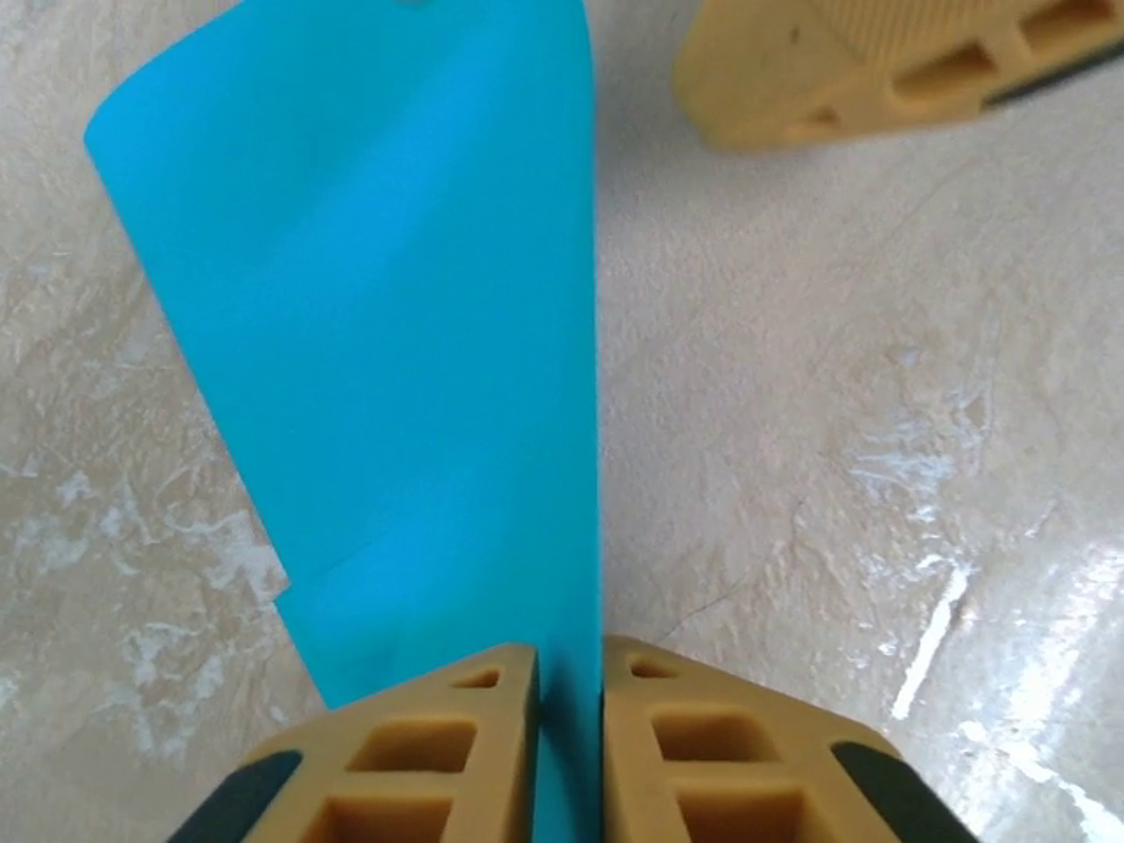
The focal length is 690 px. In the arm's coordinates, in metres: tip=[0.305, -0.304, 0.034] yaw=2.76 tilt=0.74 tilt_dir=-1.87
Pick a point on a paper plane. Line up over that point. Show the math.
Paper plane: at (387, 317)
Going straight down, the gripper lands at: (560, 667)
Offset right in the image ≈ -0.033 m
Offset up in the image ≈ 0.058 m
Image right, in the arm's axes = (cos(yaw), sin(yaw)) = (cos(2.76), sin(2.76)) = (-0.928, 0.372)
Image up, in the arm's axes = (-sin(yaw), cos(yaw)) = (-0.372, -0.928)
Move = offset right × image right + offset up × image up = -0.033 × (-0.928, 0.372) + 0.058 × (-0.372, -0.928) = (0.009, -0.066) m
New position = tip + move = (0.305, -0.304) + (0.009, -0.066) = (0.314, -0.370) m
Distance to move = √(0.009² + (-0.066)²) = 0.067 m
Lined up to begin with (within 0.02 m)? 0.067 ≥ 0.02, so no
